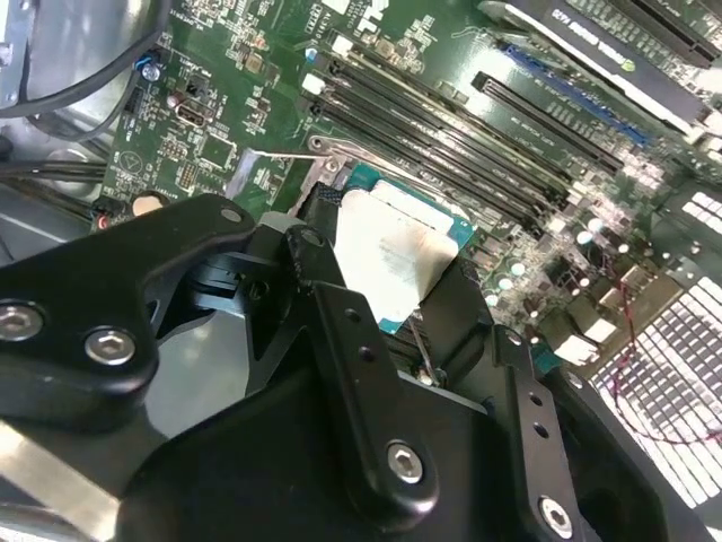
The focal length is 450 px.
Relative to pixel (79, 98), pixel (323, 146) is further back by 61 mm.
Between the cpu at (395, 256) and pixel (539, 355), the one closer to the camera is the cpu at (395, 256).
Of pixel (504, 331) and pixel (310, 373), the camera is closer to pixel (310, 373).
